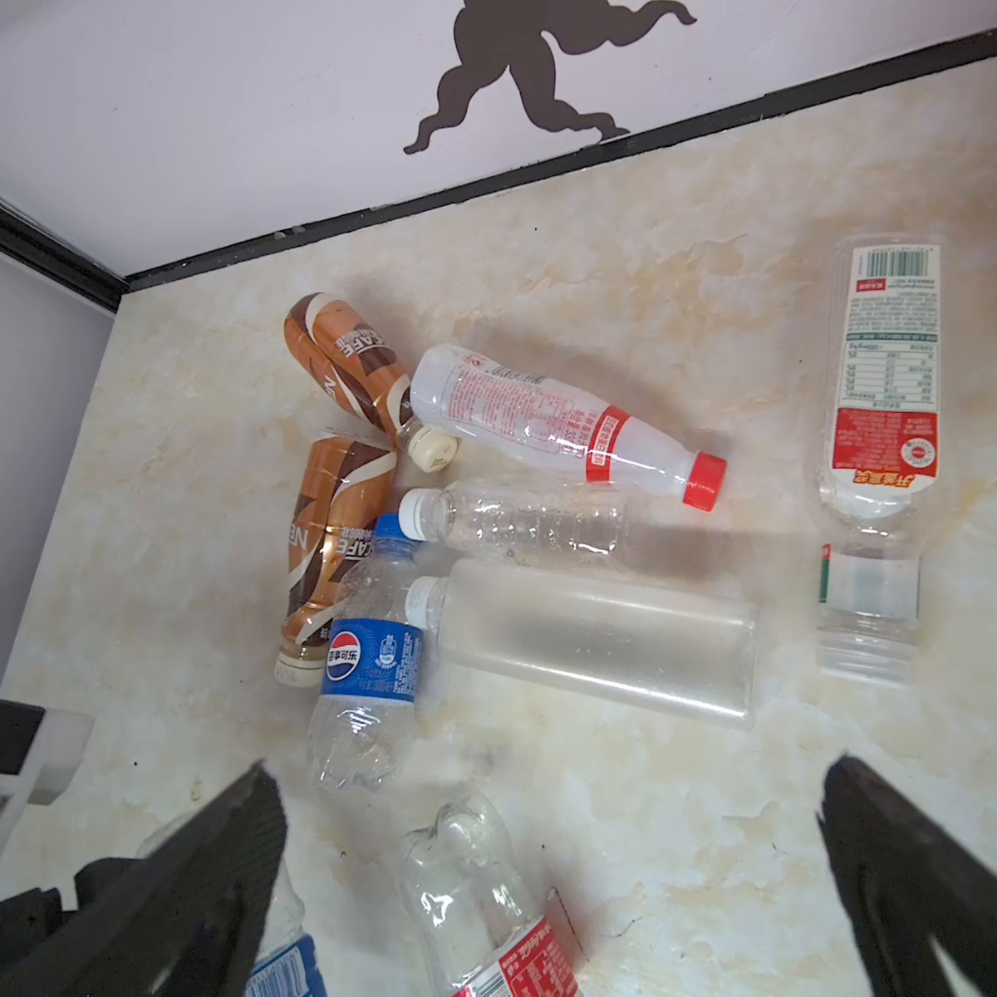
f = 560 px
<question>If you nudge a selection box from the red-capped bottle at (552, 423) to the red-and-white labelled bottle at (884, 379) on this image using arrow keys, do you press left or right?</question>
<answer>right</answer>
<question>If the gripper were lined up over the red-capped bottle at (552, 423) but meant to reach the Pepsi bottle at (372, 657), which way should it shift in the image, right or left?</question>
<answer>left</answer>
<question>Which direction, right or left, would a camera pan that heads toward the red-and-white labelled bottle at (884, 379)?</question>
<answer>right</answer>
